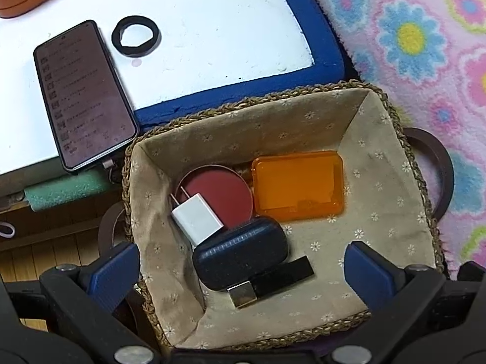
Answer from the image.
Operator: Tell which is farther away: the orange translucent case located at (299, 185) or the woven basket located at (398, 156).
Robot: the orange translucent case
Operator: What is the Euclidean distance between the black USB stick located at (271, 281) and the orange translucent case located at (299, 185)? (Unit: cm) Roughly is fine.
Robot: 10 cm
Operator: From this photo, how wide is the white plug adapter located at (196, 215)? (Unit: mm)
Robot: 34 mm
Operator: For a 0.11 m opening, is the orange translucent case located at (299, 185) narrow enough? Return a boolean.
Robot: true
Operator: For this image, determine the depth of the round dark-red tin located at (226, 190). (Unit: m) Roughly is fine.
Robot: 0.35 m
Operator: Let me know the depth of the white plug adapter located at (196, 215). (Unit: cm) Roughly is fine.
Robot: 33 cm
